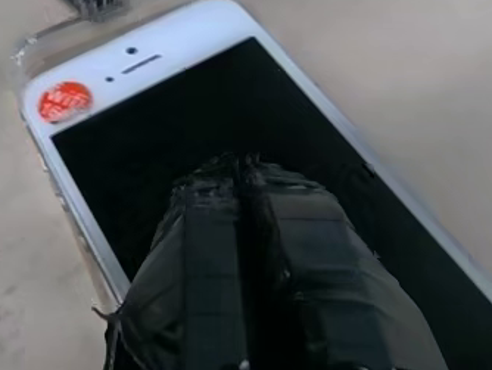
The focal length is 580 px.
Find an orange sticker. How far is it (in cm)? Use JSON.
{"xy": [65, 99], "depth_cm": 13.7}
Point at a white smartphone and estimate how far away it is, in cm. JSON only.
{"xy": [196, 84], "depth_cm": 13.6}
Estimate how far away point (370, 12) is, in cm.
15.2
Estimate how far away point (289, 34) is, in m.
0.151
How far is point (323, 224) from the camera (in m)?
0.071
